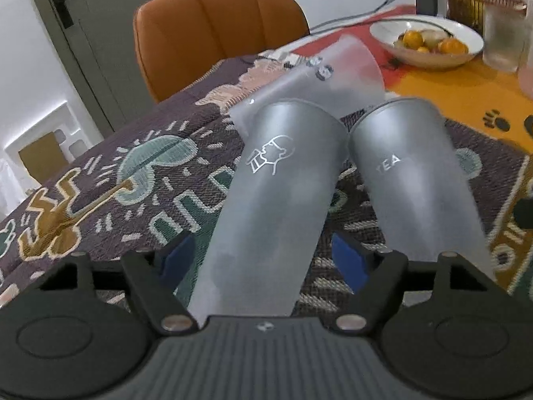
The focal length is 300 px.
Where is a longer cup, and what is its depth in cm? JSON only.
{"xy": [268, 230], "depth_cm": 17.0}
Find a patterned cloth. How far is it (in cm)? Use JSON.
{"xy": [157, 180], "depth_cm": 31.1}
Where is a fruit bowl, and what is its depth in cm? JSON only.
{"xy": [386, 32], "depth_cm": 44.7}
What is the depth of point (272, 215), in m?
0.174
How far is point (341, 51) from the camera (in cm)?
26.8
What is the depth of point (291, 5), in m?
0.718
